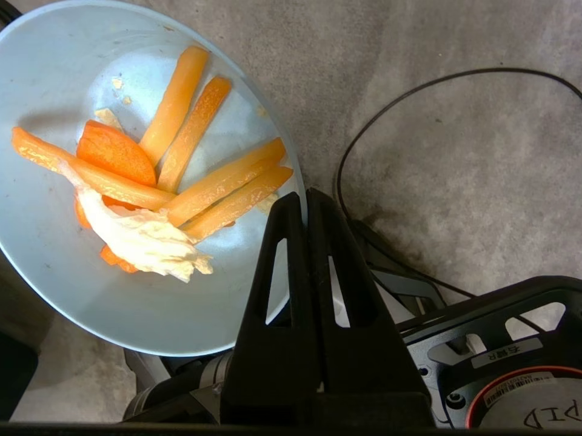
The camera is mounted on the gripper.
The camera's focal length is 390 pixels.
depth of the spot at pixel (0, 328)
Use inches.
approximately 37.9 in

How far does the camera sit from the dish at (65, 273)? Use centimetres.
approximately 14.8 cm

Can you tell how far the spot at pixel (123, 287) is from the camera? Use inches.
approximately 6.3 in

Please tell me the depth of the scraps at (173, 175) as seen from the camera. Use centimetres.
approximately 14.8 cm

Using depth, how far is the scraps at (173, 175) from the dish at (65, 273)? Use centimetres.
approximately 5.8 cm

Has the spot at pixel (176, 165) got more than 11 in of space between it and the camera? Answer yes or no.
no

